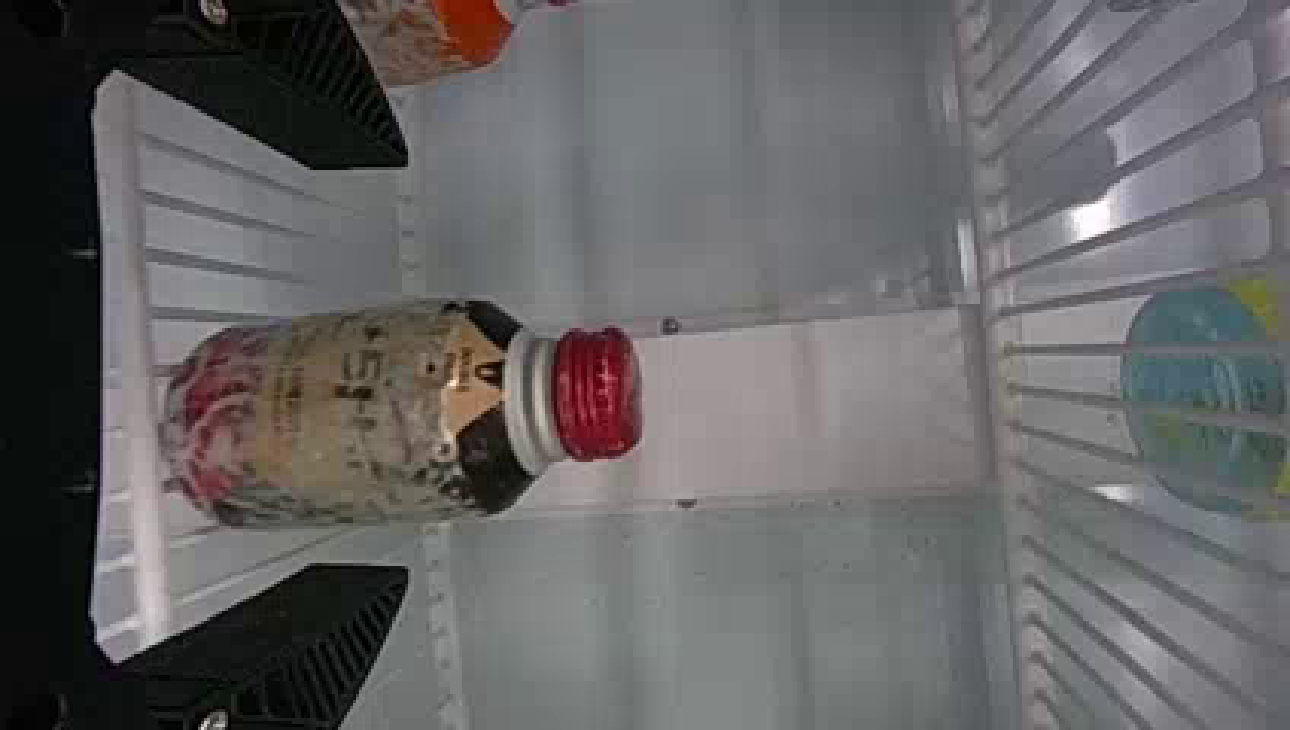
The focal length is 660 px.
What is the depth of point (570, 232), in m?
0.35
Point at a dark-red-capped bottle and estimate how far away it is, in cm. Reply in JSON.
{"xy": [351, 415], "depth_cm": 17.2}
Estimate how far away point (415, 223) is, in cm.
35.9
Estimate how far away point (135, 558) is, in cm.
17.6
